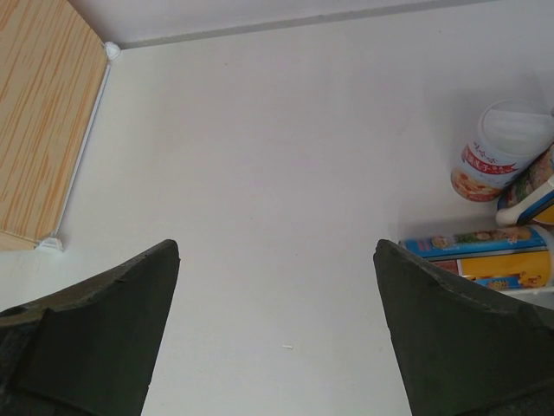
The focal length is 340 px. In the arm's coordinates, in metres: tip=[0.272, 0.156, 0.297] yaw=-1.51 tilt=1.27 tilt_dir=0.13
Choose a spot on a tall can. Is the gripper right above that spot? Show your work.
Tall can: at (516, 127)
Spot straight below the gripper: (325, 304)
Offset right in the picture: about 0.200 m
Offset up in the picture: about 0.149 m
Picture right, in the arm's axes = (cos(yaw), sin(yaw)) = (cos(-1.51), sin(-1.51)) = (0.061, -0.998)
Picture up, in the arm's axes = (-sin(yaw), cos(yaw)) = (0.998, 0.061)
Move = offset right * picture right + offset up * picture up = 0.200 * (0.061, -0.998) + 0.149 * (0.998, 0.061) = (0.161, -0.191) m
New position = tip + move = (0.272, 0.156) + (0.161, -0.191) = (0.433, -0.035) m
Length of the move = sqrt(0.161^2 + (-0.191)^2) = 0.250 m
Lined up (within 0.02 m)? 0.250 >= 0.02, so no
